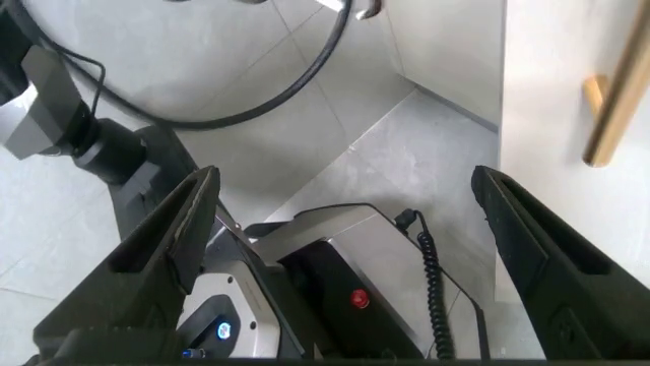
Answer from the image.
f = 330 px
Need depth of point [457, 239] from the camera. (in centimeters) 73.3 centimeters
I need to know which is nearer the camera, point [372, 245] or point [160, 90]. Point [372, 245]
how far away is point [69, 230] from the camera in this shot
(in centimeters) 70.5 centimeters
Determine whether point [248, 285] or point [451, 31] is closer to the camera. Point [248, 285]
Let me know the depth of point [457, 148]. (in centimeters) 82.7 centimeters
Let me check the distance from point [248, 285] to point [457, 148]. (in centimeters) 67.1 centimeters
